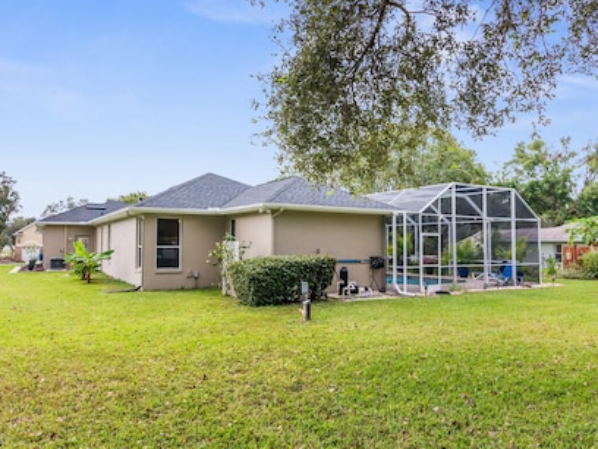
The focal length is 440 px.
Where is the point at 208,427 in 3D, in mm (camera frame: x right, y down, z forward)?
(-838, 1883, 3955)

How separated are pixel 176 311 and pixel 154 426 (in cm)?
599

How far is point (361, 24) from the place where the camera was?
7.04 m

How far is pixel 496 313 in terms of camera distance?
9.86 m

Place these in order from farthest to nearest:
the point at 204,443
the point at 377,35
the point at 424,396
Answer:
the point at 377,35
the point at 424,396
the point at 204,443

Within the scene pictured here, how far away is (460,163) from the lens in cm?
3187

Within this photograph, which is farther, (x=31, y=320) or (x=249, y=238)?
(x=249, y=238)

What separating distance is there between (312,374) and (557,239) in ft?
87.2

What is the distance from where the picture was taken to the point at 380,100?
24.3 feet

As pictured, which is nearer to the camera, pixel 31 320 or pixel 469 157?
pixel 31 320

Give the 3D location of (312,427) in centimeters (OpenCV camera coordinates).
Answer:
(13, 190, 402)

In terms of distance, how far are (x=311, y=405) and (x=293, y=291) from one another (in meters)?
6.69

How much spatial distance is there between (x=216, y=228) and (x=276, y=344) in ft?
28.7

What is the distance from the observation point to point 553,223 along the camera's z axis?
34287 millimetres

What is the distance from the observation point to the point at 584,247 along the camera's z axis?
22188mm

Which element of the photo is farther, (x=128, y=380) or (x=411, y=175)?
(x=411, y=175)

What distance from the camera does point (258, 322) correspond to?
8.63 meters

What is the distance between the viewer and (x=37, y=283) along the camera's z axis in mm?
16585

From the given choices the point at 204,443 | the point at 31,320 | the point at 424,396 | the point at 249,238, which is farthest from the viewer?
the point at 249,238

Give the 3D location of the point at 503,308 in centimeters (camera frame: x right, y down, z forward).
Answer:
(484, 202, 1049)

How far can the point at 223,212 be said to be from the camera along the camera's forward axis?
46.5 ft

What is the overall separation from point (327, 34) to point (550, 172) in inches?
1183

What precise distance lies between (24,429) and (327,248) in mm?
10312
